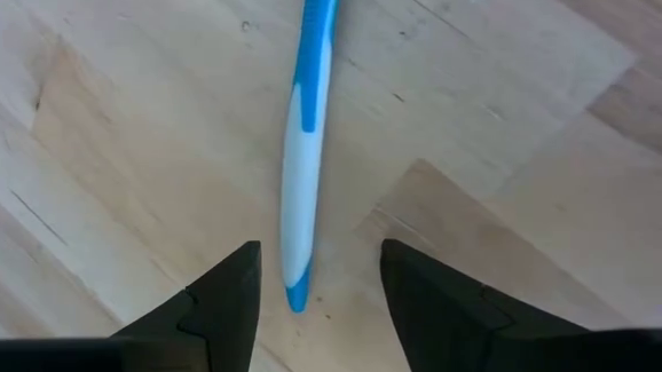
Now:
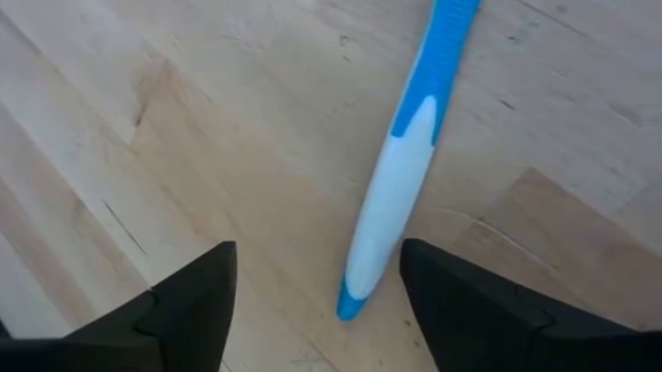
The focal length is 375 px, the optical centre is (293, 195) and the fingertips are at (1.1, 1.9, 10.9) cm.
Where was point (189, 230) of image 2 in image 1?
[109, 220]
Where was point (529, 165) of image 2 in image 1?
[419, 156]
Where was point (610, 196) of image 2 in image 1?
[483, 184]
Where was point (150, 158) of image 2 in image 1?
[55, 145]
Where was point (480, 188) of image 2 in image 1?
[376, 177]
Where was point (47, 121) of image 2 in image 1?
out of view
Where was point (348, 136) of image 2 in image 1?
[255, 125]
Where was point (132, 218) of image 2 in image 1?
[45, 207]
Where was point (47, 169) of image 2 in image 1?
out of view
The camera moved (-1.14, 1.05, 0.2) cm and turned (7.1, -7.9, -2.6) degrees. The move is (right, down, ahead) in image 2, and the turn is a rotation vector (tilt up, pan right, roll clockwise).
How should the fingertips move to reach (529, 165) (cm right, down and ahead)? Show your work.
Same point in image 1: (419, 156)
Lens distortion: small
Corrected for the turn = (419, 156) rotated by (-7.1, 7.9, 2.6) degrees = (480, 209)
Parallax in x = 480 - 529 = -49 px
Pixels from centre = 480 - 293 = 187 px
Depth = (focal length * move right - pixels from centre * move ahead) / parallax = (375 * (-1.14) - 187 * 0.2) / (-49) = (-427.5 - 37.4) / (-49) = -464.9 / (-49) = 9.5 cm
Right of the camera = (x - centre x) * depth / focal length = (529 - 293) * 9.5 / 375 = 6.0 cm
Down from the camera = (y - centre y) * depth / focal length = (165 - 195) * 9.5 / 375 = -0.8 cm
From the fingertips = (right, down, depth) - fingertips = (6.0, -0.8, 9.5) - (1.1, 1.9, 10.9) = (4.9, -2.7, -1.4) cm
Would the fingertips close on that exact spot? no
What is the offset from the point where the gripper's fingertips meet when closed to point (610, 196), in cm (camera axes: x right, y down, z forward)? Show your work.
Same point in image 1: (483, 184)
Lens distortion: small
Corrected for the turn = (483, 184) rotated by (-7.1, 7.9, 2.6) degrees = (554, 242)
Parallax in x = 554 - 610 = -56 px
Pixels from centre = 554 - 293 = 261 px
Depth = (focal length * move right - pixels from centre * move ahead) / parallax = (375 * (-1.14) - 261 * 0.2) / (-56) = (-427.5 - 52.2) / (-56) = -479.7 / (-56) = 8.6 cm
Right of the camera: about 7.4 cm
Down from the camera: about 0.0 cm
From the fingertips = (right, down, depth) - fingertips = (7.4, 0.0, 8.6) - (1.1, 1.9, 10.9) = (6.3, -1.9, -2.3) cm
Would the fingertips close on that exact spot? no
